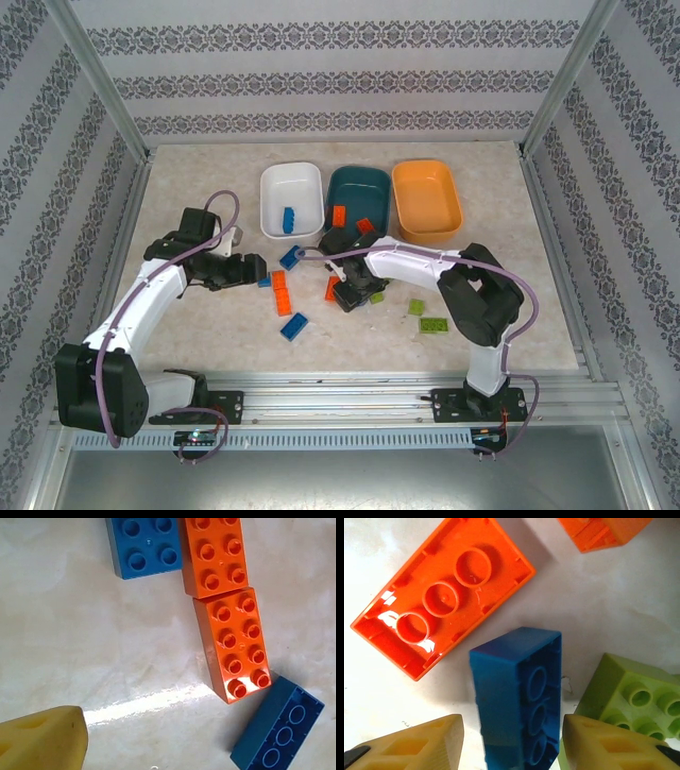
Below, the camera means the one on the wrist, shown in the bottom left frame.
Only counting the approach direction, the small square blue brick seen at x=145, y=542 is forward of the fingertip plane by 10 cm.
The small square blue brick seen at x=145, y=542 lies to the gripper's left.
